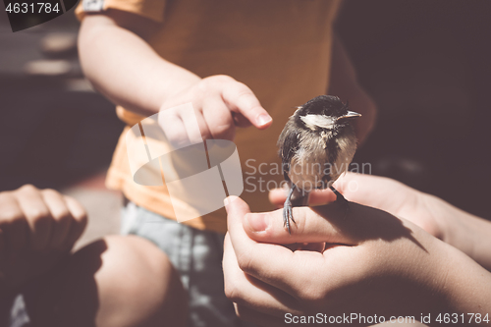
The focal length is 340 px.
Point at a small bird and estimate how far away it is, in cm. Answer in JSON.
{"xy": [315, 149], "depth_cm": 21.5}
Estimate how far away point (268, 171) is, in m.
0.285
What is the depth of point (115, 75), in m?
0.291
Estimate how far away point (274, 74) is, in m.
0.309
